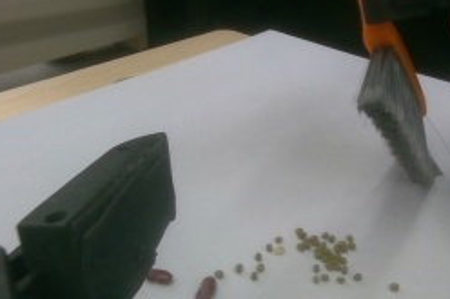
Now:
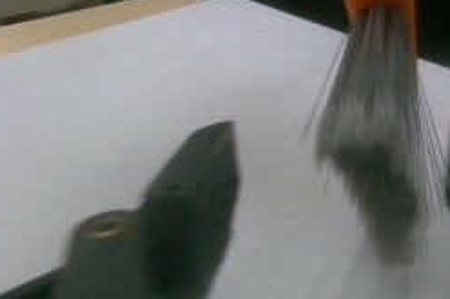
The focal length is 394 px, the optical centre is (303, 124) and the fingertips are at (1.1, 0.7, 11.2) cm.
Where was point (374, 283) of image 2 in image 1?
[392, 195]
